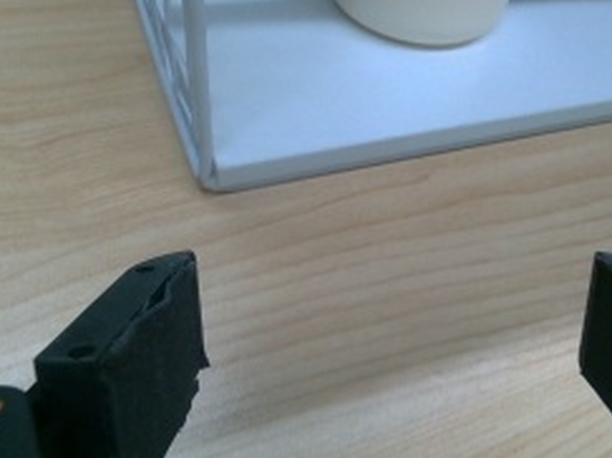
Question: From this vantage point, how far off is the white base tray seen at x=333, y=91 in m? Reply in plain English.
Answer: About 0.217 m.

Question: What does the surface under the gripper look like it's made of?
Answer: Light wood or wood-effect laminate

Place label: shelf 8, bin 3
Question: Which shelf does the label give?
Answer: The label gives shelf 8.

Question: distance camera pixel x=494, y=454
Report lengths in m. Reply in plain English.
Answer: Its depth is about 0.147 m.

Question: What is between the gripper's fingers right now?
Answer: Nothing, the gripper is empty

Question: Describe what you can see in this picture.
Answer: Two dark gripper fingers reach in from the left and right edges over a surface with a light wood grain. Beyond them is a pale grey or white rack with a flat base and a wire-like side. The bottom of a rounded, cream-coloured object is visible on the base.

